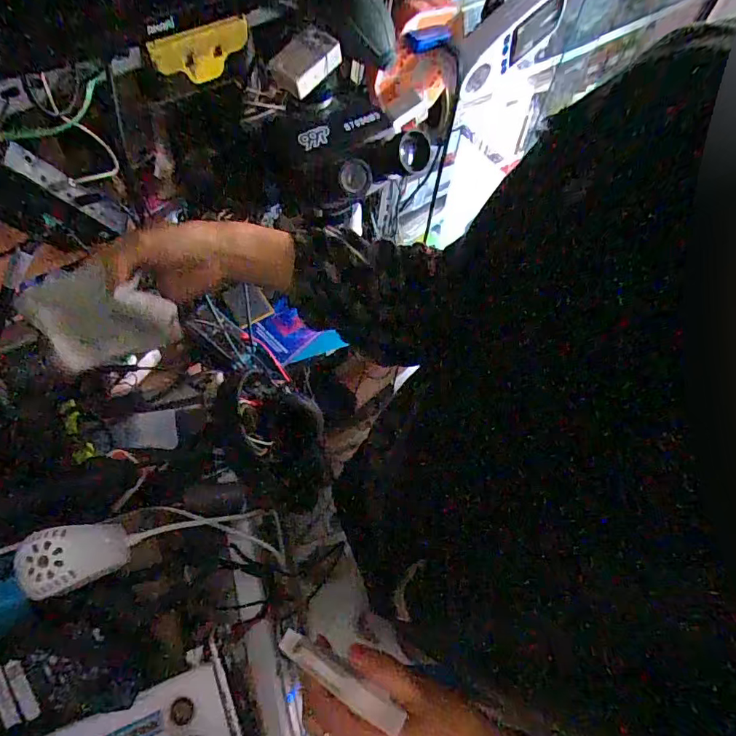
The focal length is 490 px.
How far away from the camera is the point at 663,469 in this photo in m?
0.45

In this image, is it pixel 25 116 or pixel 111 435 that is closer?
pixel 25 116

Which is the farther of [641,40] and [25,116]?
[641,40]

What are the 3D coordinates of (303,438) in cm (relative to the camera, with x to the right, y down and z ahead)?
(-9.6, 10.3, 69.7)

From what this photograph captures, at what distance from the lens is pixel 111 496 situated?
0.52m

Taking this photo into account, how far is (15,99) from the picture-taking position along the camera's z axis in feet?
1.31

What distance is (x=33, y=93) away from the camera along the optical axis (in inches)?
15.82

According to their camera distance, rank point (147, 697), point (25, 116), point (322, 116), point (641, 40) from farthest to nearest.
point (641, 40) > point (322, 116) > point (25, 116) > point (147, 697)

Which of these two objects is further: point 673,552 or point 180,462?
point 180,462

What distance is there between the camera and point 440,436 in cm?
48.8

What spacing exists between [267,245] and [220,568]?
33.3cm

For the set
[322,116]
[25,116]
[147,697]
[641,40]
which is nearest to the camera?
[147,697]

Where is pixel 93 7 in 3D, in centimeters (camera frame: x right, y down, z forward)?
(-21.7, -28.3, 37.9)

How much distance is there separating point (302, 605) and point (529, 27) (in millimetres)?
724

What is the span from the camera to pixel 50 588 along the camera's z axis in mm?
359

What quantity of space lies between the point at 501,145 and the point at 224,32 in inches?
39.70

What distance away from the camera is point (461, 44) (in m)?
0.61

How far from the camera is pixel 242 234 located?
16.49 inches

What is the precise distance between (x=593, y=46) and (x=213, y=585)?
1344mm

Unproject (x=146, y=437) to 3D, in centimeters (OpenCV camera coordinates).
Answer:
(-28.1, 8.8, 59.4)

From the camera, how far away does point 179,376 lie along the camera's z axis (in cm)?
64.4

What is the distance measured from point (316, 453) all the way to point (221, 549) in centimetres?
21.3

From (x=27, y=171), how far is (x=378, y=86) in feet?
1.32
